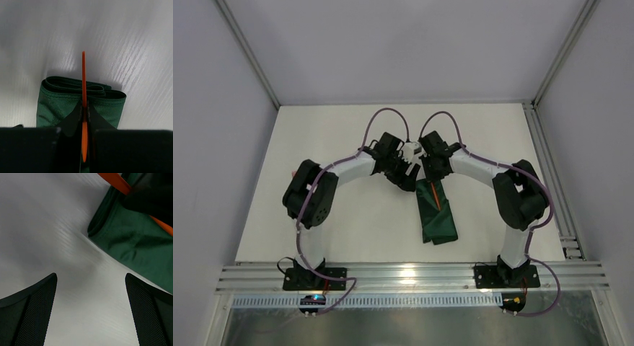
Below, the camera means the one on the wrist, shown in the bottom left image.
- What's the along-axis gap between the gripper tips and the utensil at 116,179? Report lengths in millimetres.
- 37 mm.
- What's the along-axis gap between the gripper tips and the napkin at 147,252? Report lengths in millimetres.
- 44 mm.
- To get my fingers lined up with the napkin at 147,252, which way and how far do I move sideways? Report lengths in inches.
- 2.9 in right.
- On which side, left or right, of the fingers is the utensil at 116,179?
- Right.
